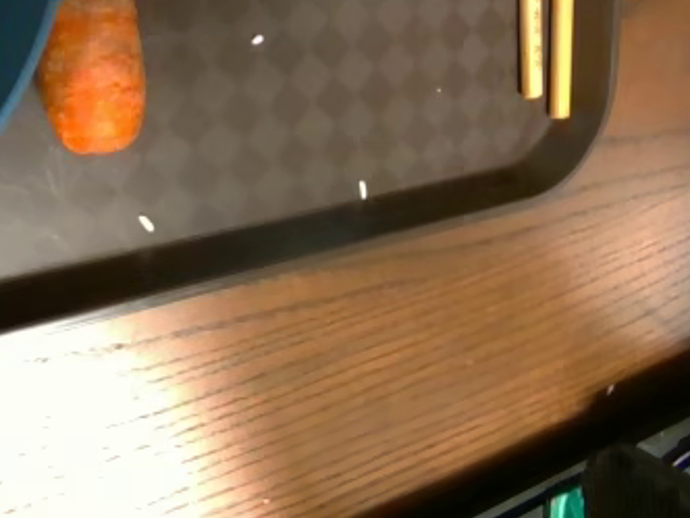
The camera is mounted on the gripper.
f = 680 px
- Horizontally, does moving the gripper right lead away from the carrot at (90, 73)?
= Yep.
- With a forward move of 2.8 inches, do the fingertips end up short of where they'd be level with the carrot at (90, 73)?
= Yep.
